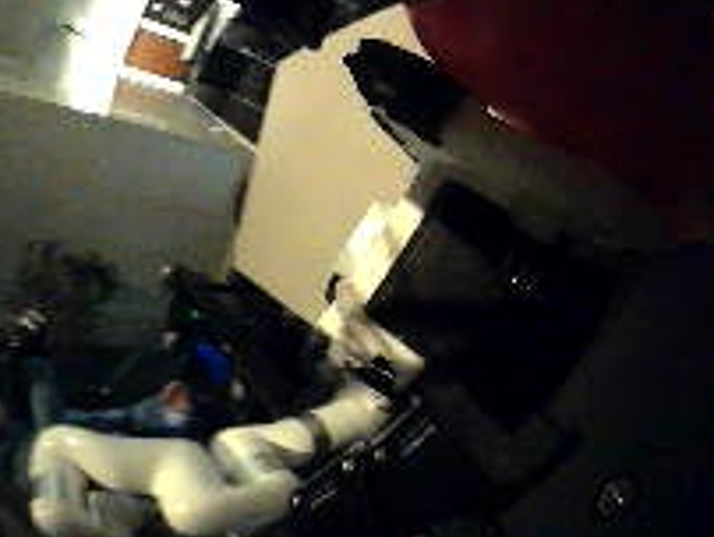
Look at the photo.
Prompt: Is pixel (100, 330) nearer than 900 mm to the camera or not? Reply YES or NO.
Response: NO

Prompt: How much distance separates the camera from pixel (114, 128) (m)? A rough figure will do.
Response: Roughly 1.02 m.

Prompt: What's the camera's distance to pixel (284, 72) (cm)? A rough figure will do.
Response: Pixel (284, 72) sits about 87 cm away.

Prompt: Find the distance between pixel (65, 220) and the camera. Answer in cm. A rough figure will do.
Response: 107 cm.

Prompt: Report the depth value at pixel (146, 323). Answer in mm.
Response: That's 1936 mm.

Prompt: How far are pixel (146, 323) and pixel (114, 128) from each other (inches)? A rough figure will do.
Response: It comes to 66 in.

